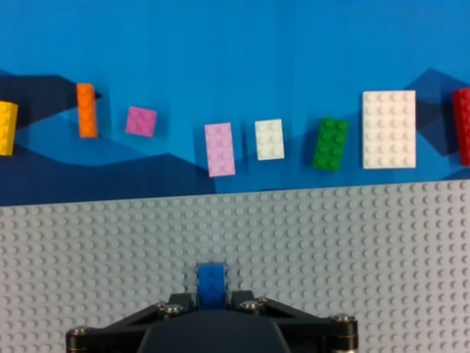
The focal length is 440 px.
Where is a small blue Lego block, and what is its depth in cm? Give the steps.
Location: (211, 274)
Edges: (199, 286), (224, 286)
Apparent size = 224 − 199 = 25 px
True size ≈ 1.6 cm
Depth = focal length × true size / apparent size = 440 × 1.6 / 25 = 28.2 cm
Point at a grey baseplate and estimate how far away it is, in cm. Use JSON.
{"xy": [399, 254], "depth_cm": 28.6}
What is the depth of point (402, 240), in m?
0.283
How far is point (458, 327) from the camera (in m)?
0.288
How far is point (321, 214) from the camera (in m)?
0.285
